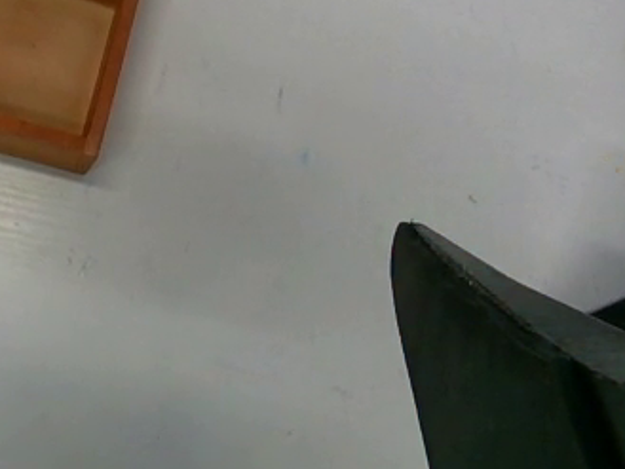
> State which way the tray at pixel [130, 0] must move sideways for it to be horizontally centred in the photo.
right
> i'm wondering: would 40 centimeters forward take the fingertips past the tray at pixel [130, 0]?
yes
